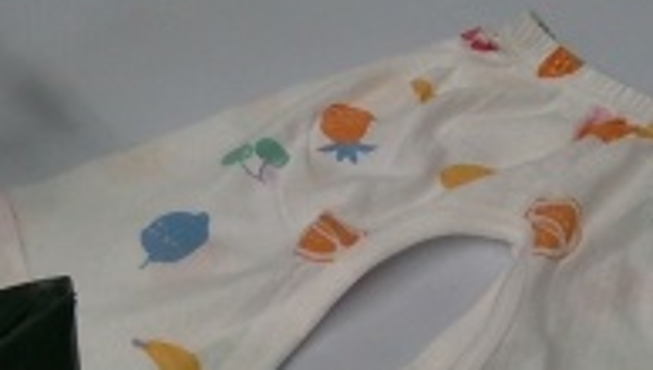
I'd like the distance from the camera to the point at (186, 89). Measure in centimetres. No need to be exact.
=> 39 centimetres.
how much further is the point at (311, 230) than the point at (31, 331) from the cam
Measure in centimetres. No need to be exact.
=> 20 centimetres.
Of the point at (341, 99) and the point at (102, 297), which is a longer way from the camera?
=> The point at (341, 99).
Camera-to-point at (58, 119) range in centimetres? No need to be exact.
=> 38 centimetres.
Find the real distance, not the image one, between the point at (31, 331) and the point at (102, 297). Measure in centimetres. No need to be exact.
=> 22 centimetres.
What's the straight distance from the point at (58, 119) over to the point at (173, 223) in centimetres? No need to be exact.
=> 12 centimetres.
